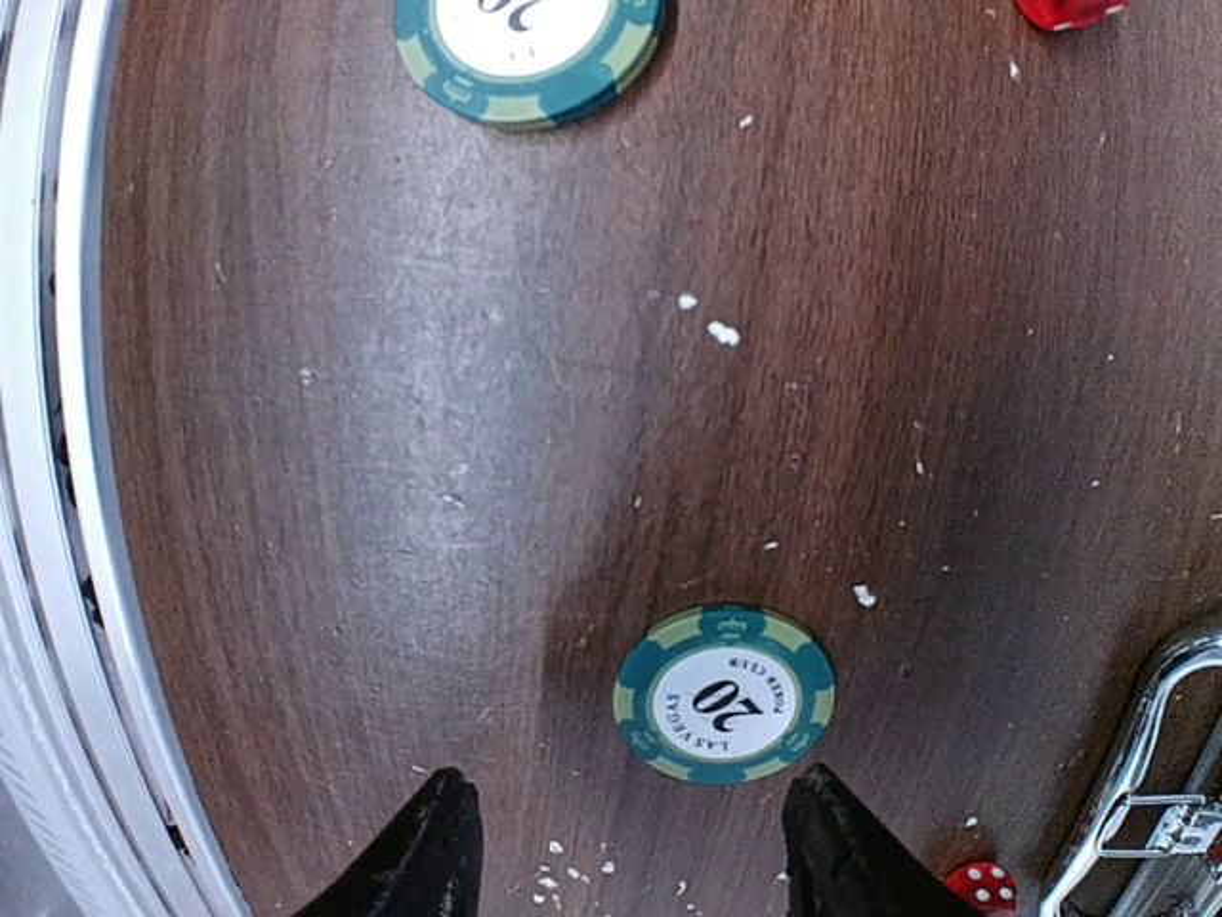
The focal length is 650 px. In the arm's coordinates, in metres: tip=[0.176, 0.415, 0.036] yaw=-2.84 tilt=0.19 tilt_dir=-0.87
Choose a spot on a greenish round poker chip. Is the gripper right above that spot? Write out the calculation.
Greenish round poker chip: pixel (728, 688)
Going straight down, the gripper lands at: (638, 727)
Error right in the picture ≈ 0.017 m
Error up in the picture ≈ 0.010 m
Picture right, in the arm's axes = (cos(yaw), sin(yaw)) = (cos(-2.84), sin(-2.84)) = (-0.955, -0.297)
Picture up, in the arm's axes = (-sin(yaw), cos(yaw)) = (0.297, -0.955)
Move = error right × picture right + error up × picture up = 0.017 × (-0.955, -0.297) + 0.010 × (0.297, -0.955) = (-0.013, -0.015) m
Goal = tip + move = (0.176, 0.415) + (-0.013, -0.015) = (0.163, 0.400) m
Distance to move = √((-0.013)² + (-0.015)²) = 0.01985 m
Lined up (within 0.02 m)? 0.01985 < 0.02, so yes
